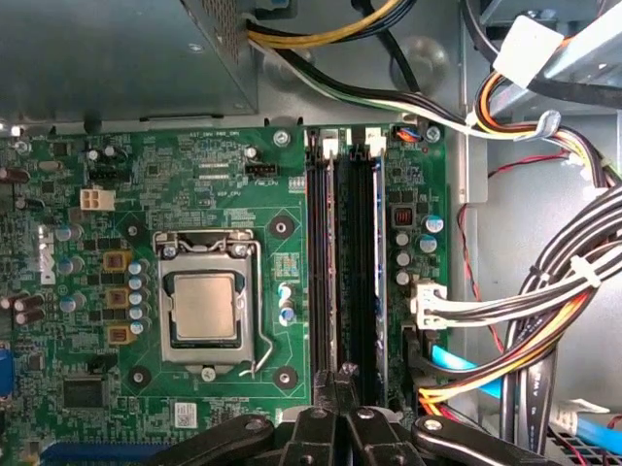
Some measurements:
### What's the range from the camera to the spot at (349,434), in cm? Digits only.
10.7

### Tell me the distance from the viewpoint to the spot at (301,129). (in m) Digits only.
0.188

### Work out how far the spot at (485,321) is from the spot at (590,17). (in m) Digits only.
0.156

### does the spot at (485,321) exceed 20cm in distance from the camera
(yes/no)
No.

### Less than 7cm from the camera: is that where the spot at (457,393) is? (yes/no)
No.

